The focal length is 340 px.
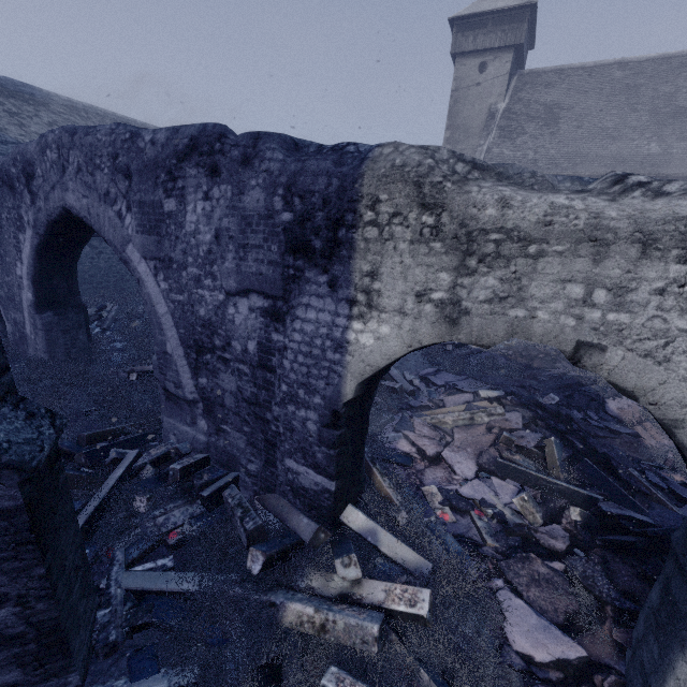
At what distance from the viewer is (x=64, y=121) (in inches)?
651

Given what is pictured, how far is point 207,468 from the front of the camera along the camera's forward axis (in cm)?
486

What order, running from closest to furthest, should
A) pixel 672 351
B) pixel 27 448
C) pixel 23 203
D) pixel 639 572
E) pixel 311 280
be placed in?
pixel 672 351 < pixel 27 448 < pixel 311 280 < pixel 639 572 < pixel 23 203

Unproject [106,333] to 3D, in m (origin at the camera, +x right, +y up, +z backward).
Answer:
(-7.46, 0.32, -10.83)

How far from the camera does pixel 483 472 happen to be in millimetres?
5621

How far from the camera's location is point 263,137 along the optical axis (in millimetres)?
3361

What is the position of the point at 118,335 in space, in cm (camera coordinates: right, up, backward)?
(-702, 25, -1072)

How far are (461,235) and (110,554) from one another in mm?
4884

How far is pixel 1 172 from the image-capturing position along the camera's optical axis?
6844mm

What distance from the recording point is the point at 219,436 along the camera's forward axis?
4.86 metres

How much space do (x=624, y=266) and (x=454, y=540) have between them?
3733mm

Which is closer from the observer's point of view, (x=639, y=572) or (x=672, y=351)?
(x=672, y=351)

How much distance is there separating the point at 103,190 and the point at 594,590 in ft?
25.4

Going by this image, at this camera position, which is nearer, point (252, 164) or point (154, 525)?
point (252, 164)

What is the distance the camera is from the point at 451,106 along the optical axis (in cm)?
2038

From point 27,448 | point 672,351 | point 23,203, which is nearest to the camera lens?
point 672,351

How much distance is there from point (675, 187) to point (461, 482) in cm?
458

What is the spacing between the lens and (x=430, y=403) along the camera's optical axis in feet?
25.5

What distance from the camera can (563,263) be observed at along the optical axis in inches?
87.6

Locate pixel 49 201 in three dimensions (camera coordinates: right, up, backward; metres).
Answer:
(-5.03, 2.44, -5.89)

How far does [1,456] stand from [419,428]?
5776mm

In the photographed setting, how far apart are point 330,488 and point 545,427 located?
4.38 m

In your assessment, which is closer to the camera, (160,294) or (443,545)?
(443,545)
